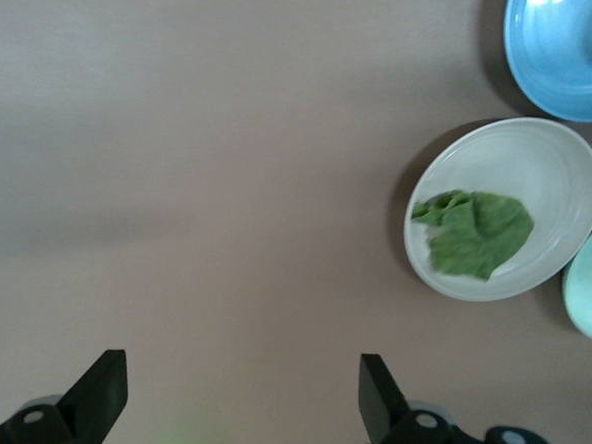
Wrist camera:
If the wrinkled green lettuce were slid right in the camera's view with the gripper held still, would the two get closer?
no

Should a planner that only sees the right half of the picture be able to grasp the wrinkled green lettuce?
yes

